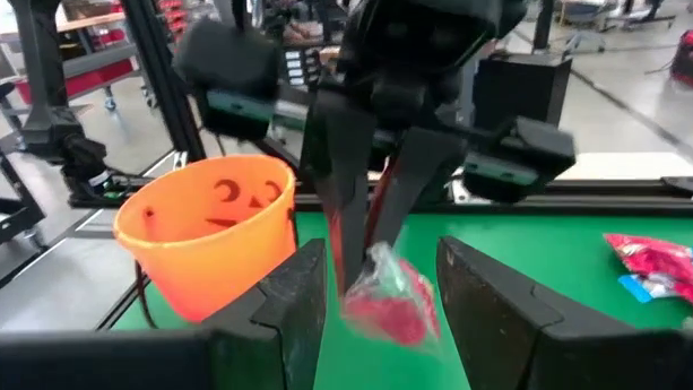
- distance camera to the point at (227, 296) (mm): 353
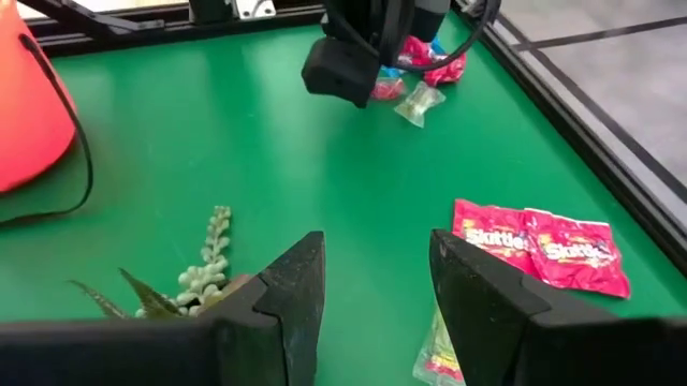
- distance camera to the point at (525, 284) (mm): 69
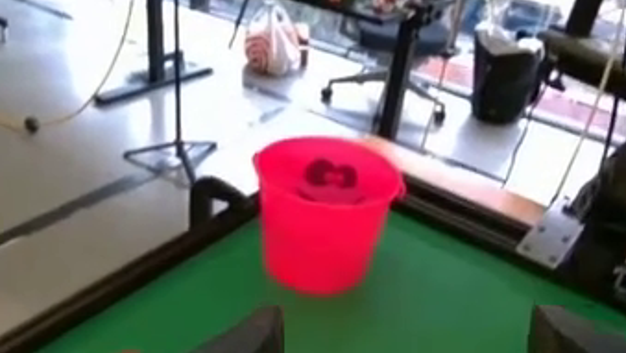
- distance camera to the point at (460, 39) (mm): 3494
